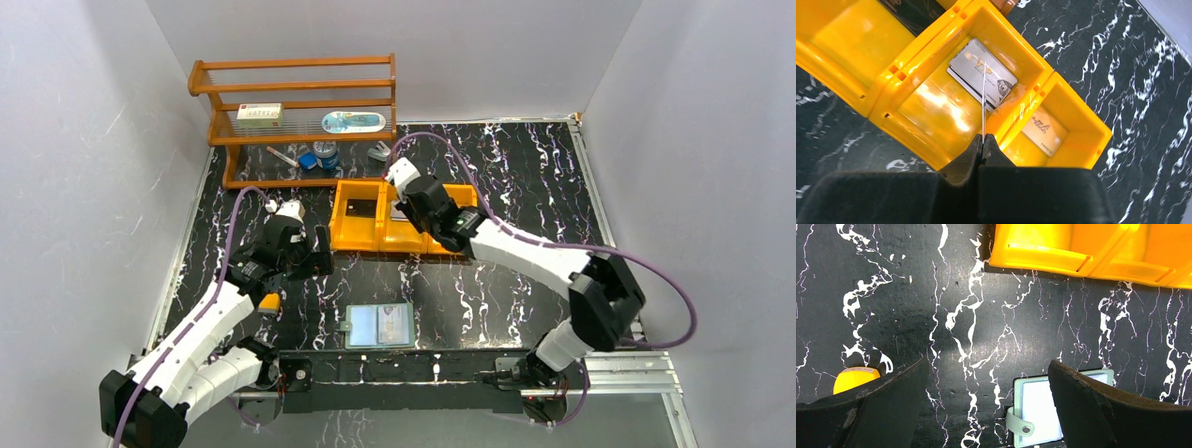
<question>what is distance of the black card at 908,11 to the camera
I need it in centimetres.</question>
<answer>25.9 cm.</answer>
<question>Report the depth value at the tan card at 1043,128. I need it in centimetres.</question>
<answer>31.4 cm.</answer>
<question>How far apart, point to point, are the tan card at 1043,128 and the black card at 908,11? I need it in centimetres.</question>
<answer>24.9 cm.</answer>
<question>What's the range from the camera to the silver-grey card at 966,67? I need it in centimetres.</question>
<answer>27.5 cm.</answer>
